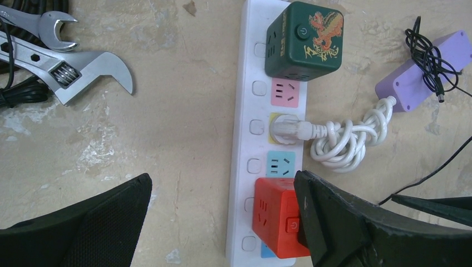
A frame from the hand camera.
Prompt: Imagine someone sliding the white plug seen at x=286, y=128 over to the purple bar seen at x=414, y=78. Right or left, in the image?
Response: Right.

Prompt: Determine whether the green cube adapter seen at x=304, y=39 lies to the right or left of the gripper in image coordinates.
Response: Right.

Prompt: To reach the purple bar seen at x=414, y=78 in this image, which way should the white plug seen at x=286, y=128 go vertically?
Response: Up.

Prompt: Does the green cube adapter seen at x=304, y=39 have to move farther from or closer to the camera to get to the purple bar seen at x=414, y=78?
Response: Farther.

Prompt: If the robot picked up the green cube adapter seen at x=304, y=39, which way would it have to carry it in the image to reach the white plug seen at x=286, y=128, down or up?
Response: Down.

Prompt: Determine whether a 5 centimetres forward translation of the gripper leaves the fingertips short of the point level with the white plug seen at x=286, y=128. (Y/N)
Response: Y.

